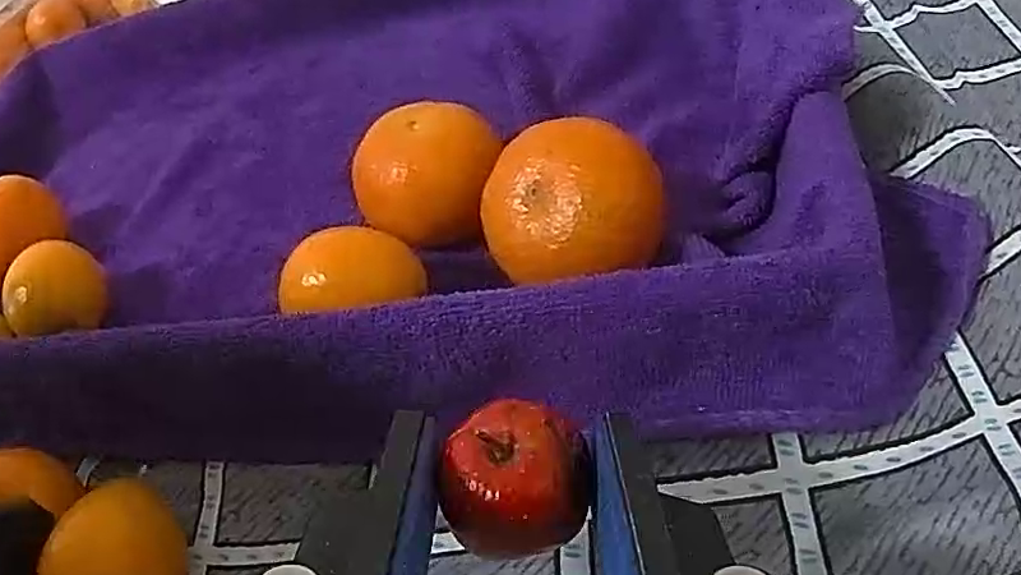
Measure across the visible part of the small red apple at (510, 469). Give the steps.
True size ~ 2.3 cm
Edge pixels: (506, 399), (516, 556)
Apparent size = sqrt((516 - 506)**2 + (556 - 399)**2) = 157 px
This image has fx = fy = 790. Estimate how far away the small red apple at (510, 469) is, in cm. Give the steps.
Distance = focal length * true size / apparent size = 790 * 2.3 / 157 = 11.6 cm
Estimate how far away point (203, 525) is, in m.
0.16
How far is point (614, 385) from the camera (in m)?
0.15
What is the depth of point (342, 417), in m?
0.16
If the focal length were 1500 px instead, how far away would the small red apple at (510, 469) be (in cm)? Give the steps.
Distance = focal length * true size / apparent size = 1500 * 2.3 / 157 = 22.0 cm
